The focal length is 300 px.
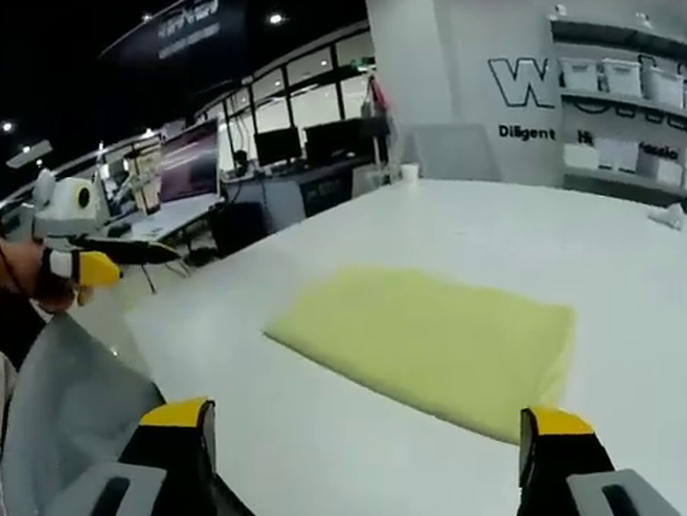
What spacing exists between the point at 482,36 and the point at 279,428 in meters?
3.030

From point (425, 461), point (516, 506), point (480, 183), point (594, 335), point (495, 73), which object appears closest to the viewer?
point (516, 506)

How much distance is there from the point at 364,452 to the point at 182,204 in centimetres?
85.1

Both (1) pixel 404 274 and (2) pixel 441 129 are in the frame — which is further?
(2) pixel 441 129

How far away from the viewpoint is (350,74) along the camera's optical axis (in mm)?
3490

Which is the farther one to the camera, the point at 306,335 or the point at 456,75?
the point at 456,75

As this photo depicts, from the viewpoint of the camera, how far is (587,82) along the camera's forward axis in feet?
4.039

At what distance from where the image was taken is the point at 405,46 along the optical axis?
2237 mm

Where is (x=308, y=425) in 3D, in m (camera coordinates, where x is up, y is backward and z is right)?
(-0.155, -0.247, -0.035)

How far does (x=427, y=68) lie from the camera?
2236 mm

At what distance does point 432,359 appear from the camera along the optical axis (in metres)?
0.296

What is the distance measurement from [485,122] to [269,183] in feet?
6.558

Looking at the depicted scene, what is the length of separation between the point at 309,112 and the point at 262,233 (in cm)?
240.4

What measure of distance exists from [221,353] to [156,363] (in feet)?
0.381

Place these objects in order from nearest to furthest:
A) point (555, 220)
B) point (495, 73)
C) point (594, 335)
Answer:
point (594, 335)
point (555, 220)
point (495, 73)

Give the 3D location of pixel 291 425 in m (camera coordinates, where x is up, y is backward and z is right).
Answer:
(-0.157, -0.248, -0.051)

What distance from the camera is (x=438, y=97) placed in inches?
90.52

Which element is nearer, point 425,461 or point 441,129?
point 425,461

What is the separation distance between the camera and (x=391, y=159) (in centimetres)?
284.5

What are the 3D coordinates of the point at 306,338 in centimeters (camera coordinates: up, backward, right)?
(-10.1, -36.9, -4.7)

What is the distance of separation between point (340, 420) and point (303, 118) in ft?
15.368

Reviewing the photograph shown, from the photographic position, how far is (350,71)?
346.6 cm

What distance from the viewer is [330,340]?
357mm
